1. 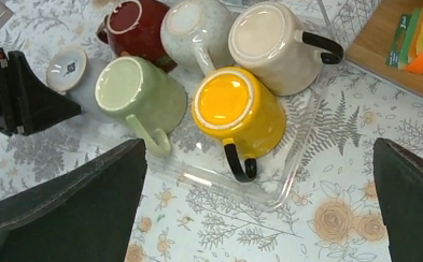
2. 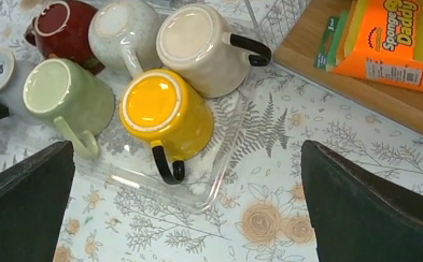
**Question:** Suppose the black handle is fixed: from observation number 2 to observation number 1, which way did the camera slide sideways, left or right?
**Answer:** Left.

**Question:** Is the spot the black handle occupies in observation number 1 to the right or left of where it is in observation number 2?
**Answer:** Right.

